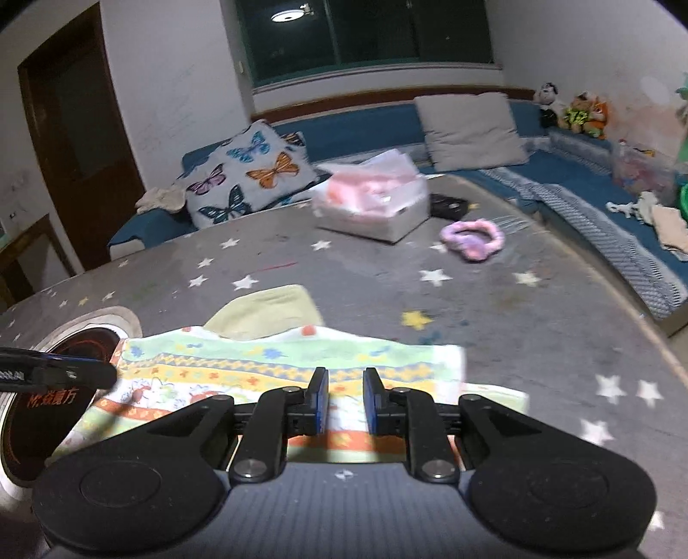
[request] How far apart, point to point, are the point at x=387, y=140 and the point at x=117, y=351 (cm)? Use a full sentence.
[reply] A straight line from the point at x=387, y=140 to the point at x=117, y=351 would be 171.0 cm long.
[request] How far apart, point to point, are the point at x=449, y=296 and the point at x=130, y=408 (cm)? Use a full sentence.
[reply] A straight line from the point at x=449, y=296 to the point at x=130, y=408 would be 26.7 cm long.
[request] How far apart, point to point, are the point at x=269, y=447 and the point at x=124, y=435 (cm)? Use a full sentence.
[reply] A straight line from the point at x=269, y=447 to the point at x=124, y=435 would be 3.6 cm long.
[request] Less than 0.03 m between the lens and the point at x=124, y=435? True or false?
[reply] false
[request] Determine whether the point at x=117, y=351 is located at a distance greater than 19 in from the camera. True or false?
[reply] false
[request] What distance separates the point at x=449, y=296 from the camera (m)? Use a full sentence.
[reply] From the lens, the point at x=449, y=296 is about 0.256 m away.
